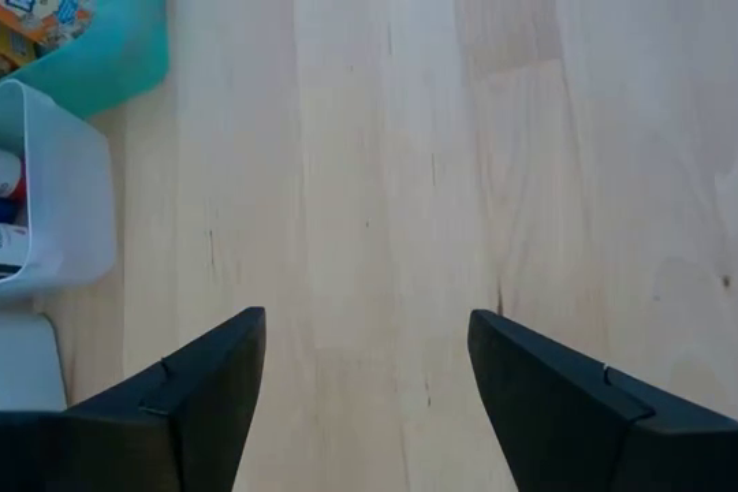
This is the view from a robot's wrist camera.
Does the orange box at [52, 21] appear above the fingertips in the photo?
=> yes
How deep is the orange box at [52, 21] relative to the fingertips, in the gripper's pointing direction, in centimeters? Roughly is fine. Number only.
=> 22
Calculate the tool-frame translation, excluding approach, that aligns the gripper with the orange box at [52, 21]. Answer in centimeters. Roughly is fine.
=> 19 left / 10 up
